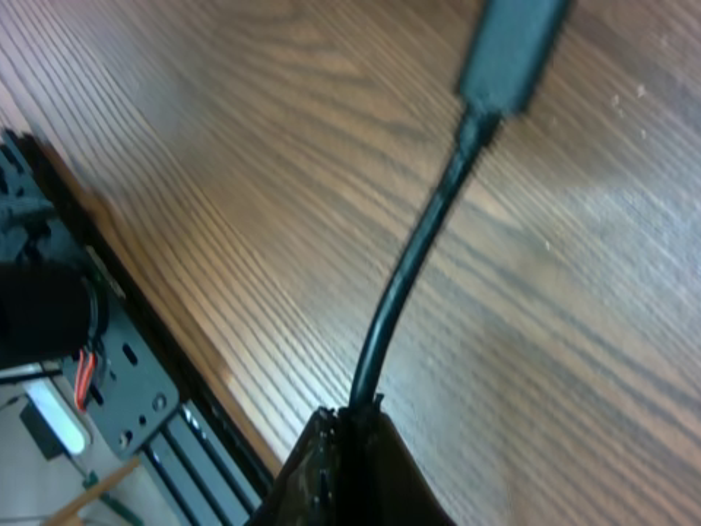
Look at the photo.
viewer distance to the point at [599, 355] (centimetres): 21.6
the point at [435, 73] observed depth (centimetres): 24.6
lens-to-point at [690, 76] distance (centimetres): 20.2
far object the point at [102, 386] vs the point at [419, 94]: point at [102, 386]
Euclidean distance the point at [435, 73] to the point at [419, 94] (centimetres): 1.3
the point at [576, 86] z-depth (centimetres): 22.0
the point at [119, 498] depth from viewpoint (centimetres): 143.5
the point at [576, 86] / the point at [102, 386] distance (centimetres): 32.2
